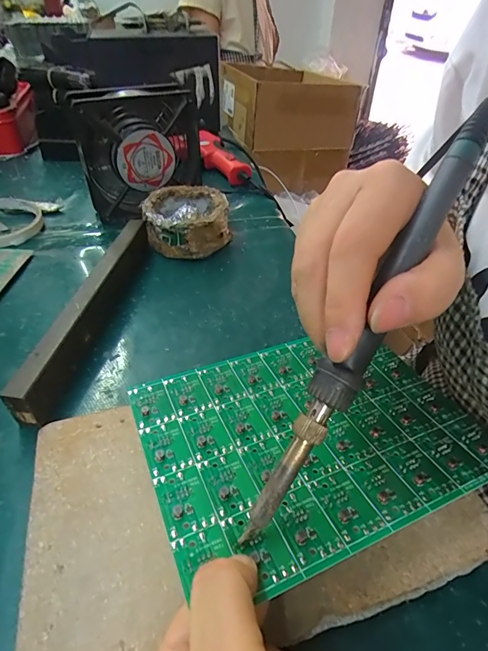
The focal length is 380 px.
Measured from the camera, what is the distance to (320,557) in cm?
14.8

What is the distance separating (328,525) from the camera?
0.158 metres

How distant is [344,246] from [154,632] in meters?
0.168

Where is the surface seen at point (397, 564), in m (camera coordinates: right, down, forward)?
(0.069, 0.107, 0.170)

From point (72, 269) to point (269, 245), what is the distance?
0.193 meters

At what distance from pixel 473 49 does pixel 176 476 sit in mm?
308

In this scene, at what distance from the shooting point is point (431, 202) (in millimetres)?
153

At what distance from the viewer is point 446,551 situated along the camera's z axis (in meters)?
0.173

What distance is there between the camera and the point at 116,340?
28.8cm

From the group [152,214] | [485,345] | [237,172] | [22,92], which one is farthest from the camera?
[22,92]

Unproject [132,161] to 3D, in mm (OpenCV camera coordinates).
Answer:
(-114, -167, 388)

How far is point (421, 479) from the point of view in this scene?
6.94 inches

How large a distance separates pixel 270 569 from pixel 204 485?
1.75 inches

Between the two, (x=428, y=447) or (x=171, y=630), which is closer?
(x=171, y=630)

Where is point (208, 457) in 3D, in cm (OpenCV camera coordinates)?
(-1.7, 6.4, 18.5)

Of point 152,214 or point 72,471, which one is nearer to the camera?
point 72,471

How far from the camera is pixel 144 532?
0.582 feet

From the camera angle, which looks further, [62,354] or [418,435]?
[62,354]

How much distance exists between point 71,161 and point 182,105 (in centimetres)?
26.3

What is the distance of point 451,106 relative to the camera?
260 millimetres

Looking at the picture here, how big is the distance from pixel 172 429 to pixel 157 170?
1.010ft

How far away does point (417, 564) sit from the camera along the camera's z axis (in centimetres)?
16.9

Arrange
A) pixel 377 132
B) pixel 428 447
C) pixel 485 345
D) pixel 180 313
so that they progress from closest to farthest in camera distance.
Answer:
pixel 485 345
pixel 428 447
pixel 180 313
pixel 377 132
